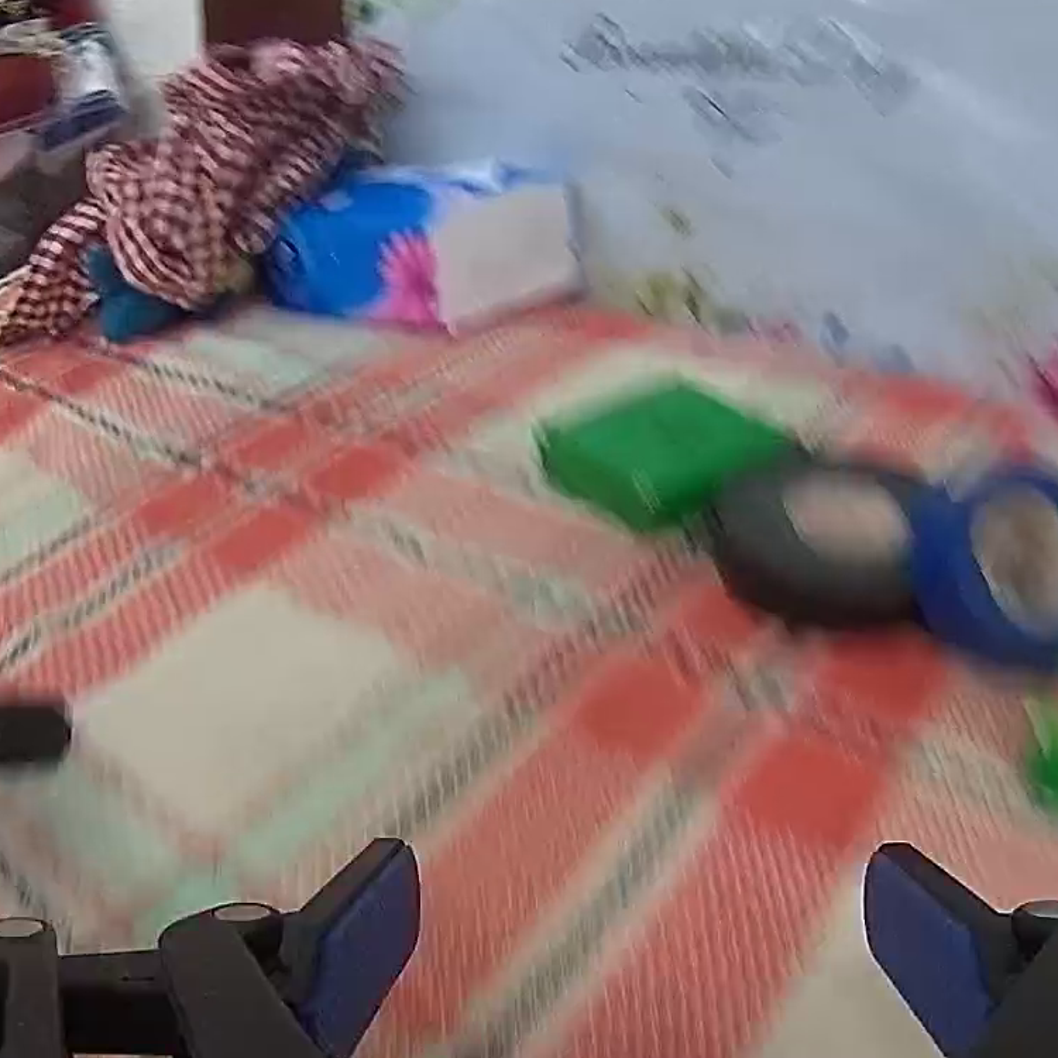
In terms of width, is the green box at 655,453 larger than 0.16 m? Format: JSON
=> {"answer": false}
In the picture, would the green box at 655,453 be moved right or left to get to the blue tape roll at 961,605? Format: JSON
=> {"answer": "right"}
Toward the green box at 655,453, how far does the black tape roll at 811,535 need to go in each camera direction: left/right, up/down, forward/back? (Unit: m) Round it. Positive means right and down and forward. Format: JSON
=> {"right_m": -0.05, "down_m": -0.03, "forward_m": 0.03}
